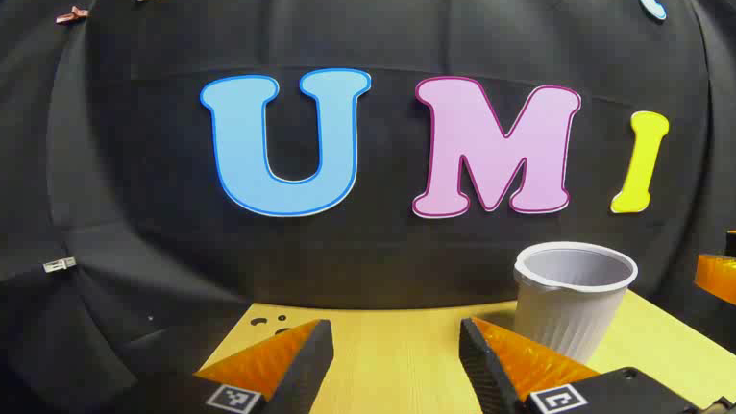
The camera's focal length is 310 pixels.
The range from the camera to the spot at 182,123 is 476 millimeters.
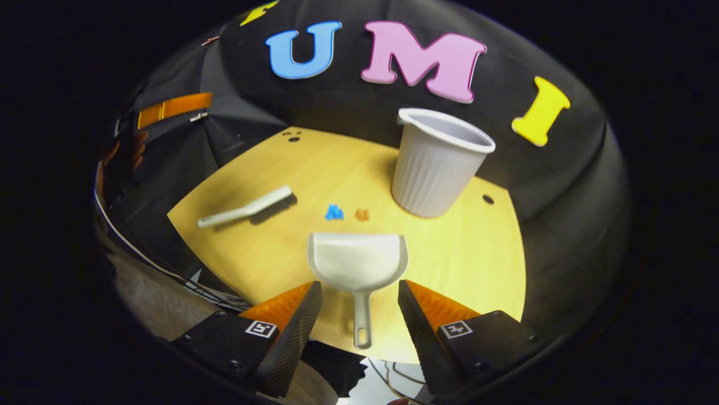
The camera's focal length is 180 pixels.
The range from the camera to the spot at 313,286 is 130 millimeters.
